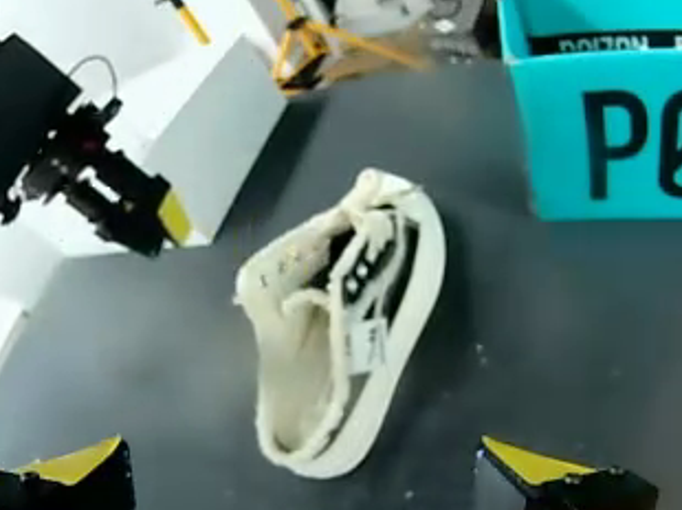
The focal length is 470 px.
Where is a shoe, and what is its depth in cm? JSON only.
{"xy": [339, 293], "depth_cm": 28.7}
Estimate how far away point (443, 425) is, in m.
0.303
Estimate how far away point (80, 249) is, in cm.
71.0
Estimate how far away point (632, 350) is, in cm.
26.0
